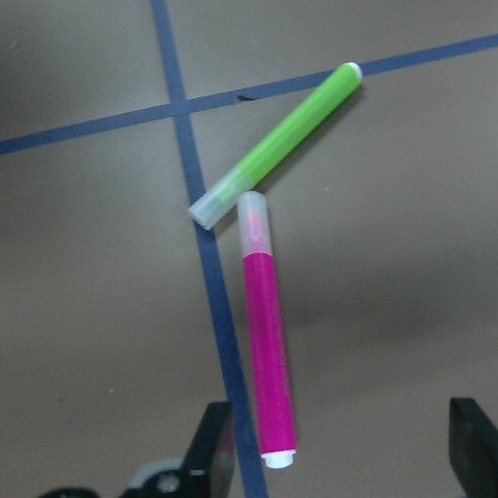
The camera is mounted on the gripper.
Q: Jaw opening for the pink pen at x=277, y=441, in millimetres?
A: About 15 mm.
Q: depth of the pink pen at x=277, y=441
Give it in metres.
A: About 0.211 m.
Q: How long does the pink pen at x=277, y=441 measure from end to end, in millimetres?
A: About 135 mm.
